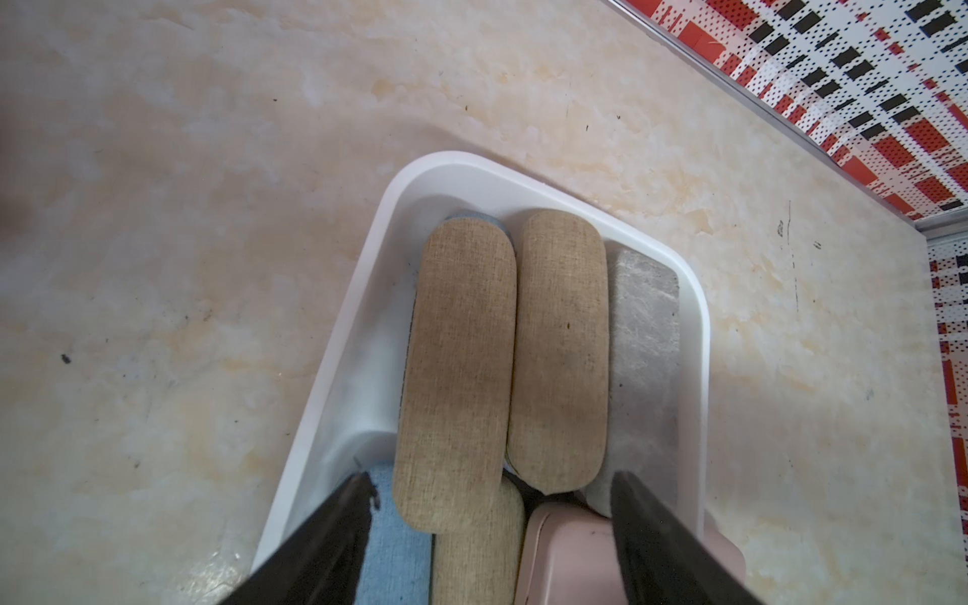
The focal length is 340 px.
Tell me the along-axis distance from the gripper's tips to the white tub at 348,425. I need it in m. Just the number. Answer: 0.099
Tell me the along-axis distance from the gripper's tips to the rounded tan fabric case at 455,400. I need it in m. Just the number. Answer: 0.074
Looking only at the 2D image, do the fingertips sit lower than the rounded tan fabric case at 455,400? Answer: yes
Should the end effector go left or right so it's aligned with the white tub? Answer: left
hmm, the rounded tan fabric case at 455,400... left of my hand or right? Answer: left
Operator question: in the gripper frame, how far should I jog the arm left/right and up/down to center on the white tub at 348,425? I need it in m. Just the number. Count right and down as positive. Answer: [-0.090, 0.079]
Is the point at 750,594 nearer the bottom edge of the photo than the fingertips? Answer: yes
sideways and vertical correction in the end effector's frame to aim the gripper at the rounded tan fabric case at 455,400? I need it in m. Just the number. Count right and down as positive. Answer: [-0.017, 0.036]
